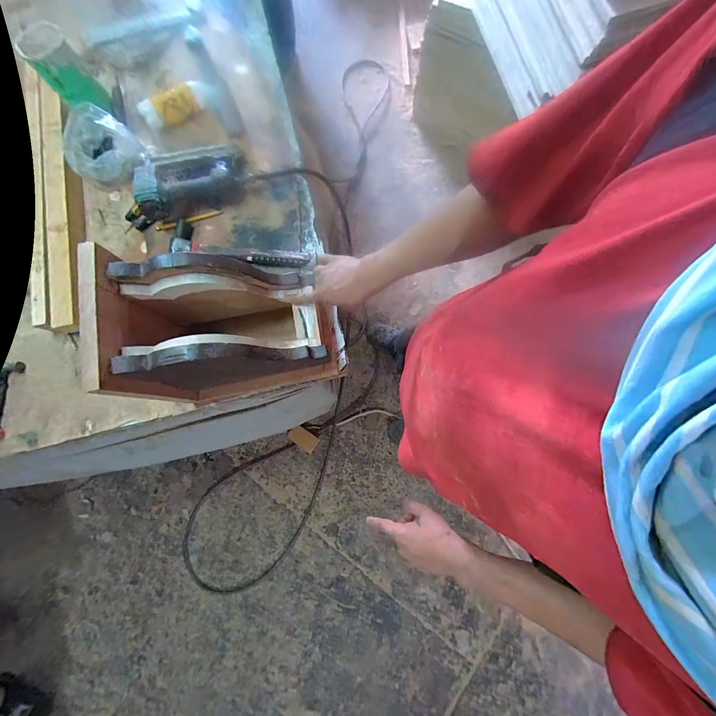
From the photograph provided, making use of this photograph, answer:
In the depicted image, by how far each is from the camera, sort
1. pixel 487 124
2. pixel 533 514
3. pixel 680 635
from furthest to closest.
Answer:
pixel 487 124, pixel 533 514, pixel 680 635

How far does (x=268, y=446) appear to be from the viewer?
1.390 meters

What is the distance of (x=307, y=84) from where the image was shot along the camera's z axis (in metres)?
1.546

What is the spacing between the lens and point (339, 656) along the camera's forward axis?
1.244 metres

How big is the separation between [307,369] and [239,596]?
1.153m

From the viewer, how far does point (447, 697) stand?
3.953ft

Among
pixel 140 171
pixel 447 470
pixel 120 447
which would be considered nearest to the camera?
pixel 447 470

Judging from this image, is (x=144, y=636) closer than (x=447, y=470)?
No

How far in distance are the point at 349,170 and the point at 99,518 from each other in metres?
1.844

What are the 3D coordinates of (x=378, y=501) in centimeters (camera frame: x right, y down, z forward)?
(8.3, 58.4, 133.9)

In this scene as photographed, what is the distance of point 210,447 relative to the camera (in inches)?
47.83

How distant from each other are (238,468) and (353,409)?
0.544 m

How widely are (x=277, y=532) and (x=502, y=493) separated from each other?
4.174 ft

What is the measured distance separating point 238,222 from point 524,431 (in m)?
0.731

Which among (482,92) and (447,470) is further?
(482,92)

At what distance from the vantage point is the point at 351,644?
1245mm

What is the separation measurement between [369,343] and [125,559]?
1.320m

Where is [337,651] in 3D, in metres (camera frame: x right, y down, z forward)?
(-0.078, 1.111, 1.246)

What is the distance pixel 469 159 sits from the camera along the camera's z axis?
148.6cm

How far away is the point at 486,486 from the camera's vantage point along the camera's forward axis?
322 millimetres

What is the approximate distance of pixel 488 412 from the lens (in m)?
0.293

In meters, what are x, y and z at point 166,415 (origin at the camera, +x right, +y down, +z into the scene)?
(-0.390, 0.116, 0.671)
